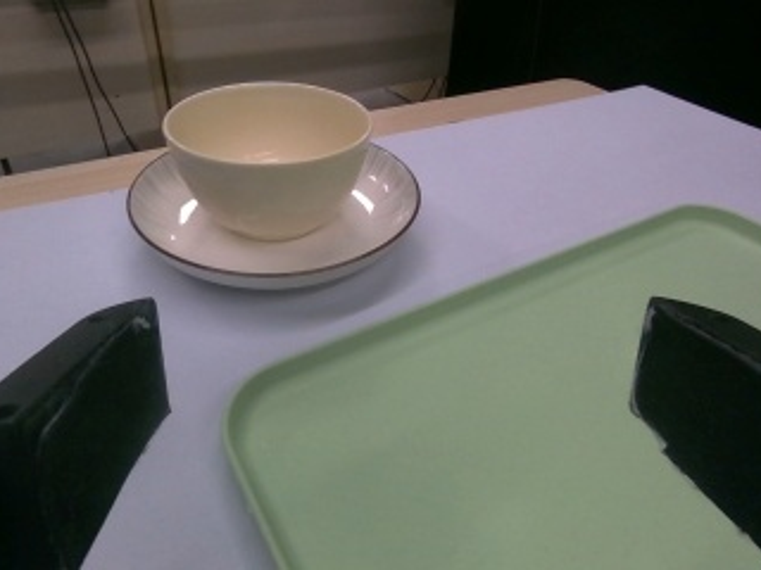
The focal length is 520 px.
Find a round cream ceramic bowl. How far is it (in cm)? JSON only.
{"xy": [265, 138], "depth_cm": 35.7}
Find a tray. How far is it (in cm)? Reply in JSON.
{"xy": [441, 445], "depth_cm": 22.2}
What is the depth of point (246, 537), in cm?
19.3
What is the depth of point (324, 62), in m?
1.577
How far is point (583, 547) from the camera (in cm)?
19.2
